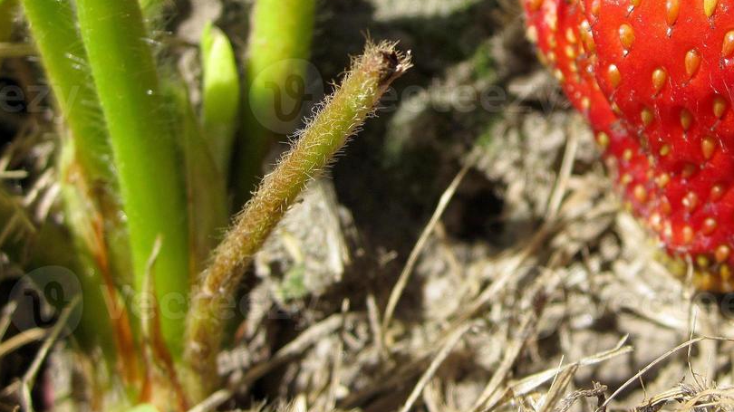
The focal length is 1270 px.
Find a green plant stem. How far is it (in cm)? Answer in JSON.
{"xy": [279, 203], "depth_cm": 8.6}
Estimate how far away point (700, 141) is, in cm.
9.6
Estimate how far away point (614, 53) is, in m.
0.094
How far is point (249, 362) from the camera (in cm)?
10.2
